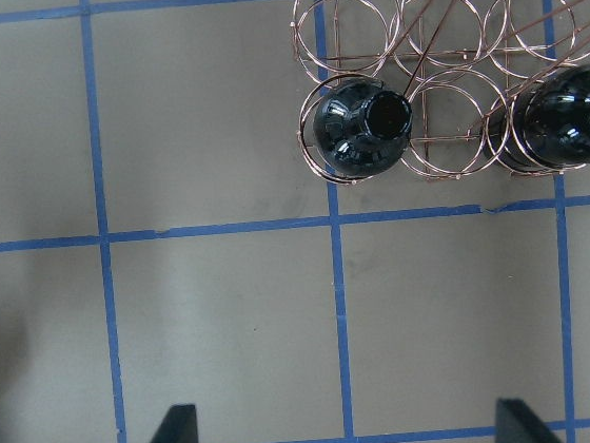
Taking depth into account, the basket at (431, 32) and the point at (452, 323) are 306 mm apart.
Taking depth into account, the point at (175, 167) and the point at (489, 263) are 347 mm apart.
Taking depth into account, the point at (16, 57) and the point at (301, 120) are 309 mm apart.
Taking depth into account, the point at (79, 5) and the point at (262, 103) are 216 mm apart.
